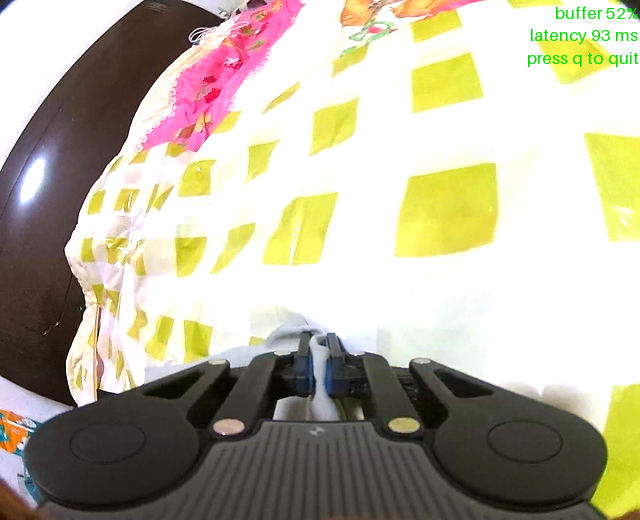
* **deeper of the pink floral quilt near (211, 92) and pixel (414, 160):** pink floral quilt near (211, 92)
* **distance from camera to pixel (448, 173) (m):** 0.143
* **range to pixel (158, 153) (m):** 0.521
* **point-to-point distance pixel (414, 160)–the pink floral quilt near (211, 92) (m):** 0.651
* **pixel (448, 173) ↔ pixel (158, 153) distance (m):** 0.575
